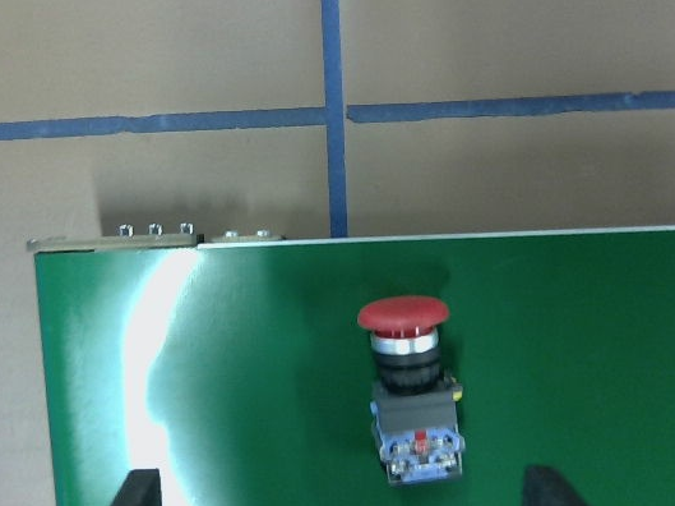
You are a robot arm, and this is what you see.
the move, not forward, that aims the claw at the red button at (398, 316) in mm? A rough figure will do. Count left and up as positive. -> [-30, 24]
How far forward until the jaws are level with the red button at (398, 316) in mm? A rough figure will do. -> 106
